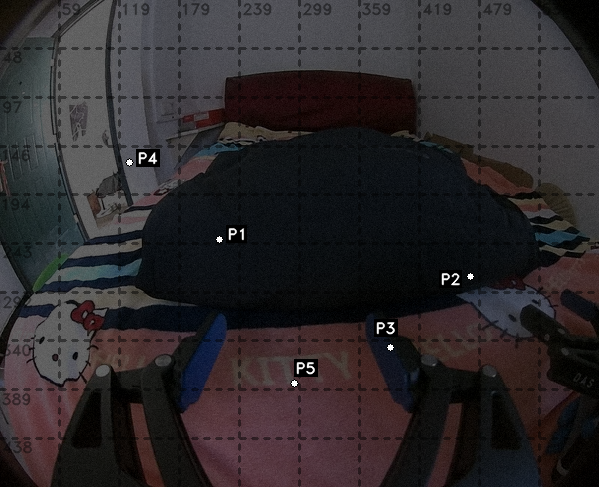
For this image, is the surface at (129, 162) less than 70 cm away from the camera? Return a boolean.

false

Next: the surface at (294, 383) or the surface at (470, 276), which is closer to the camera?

surface at (294, 383)

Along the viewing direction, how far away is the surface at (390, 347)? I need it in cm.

7.9

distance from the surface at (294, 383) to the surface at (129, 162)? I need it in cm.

149.9

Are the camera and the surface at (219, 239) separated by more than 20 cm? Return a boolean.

false

